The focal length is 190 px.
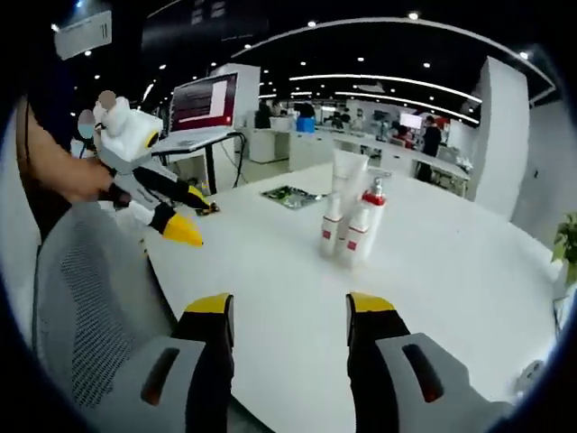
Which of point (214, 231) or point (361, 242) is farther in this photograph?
point (214, 231)

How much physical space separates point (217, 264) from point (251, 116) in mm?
4108

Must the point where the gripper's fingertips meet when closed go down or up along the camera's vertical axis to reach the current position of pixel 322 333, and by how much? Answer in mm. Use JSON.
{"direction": "down", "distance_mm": 97}

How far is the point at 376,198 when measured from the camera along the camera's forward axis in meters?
0.273

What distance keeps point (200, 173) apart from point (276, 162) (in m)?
2.263

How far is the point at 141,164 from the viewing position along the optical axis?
0.620ft

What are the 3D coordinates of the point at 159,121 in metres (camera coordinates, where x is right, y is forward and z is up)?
(-0.158, 0.170, 0.110)

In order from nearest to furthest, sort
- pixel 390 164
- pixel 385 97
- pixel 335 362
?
pixel 335 362, pixel 390 164, pixel 385 97

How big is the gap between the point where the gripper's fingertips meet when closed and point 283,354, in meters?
0.121

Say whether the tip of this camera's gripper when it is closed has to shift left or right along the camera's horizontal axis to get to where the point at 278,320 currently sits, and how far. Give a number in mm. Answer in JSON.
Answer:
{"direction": "left", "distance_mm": 27}

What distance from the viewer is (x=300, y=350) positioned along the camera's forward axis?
18.3 cm

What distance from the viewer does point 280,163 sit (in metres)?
3.897

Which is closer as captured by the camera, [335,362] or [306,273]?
[335,362]

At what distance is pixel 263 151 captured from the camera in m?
3.790

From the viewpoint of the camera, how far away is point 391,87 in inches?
163.59

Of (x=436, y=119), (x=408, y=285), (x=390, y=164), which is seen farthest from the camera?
(x=436, y=119)

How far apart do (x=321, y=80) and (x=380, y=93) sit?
1.874 meters

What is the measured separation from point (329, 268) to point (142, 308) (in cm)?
31.6

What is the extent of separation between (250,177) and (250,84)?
2.836 m

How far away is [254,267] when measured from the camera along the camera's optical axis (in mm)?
310

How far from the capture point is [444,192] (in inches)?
30.16

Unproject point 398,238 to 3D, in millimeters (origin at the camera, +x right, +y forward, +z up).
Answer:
(254, 394, -60)

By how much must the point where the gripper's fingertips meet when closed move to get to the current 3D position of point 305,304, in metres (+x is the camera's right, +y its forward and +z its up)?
(0.010, 0.120, -0.074)

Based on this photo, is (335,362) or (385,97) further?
(385,97)

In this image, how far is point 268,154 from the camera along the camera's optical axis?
3.883m

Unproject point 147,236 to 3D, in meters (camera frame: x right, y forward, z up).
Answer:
(-0.333, 0.352, -0.056)

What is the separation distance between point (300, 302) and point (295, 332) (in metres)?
0.050
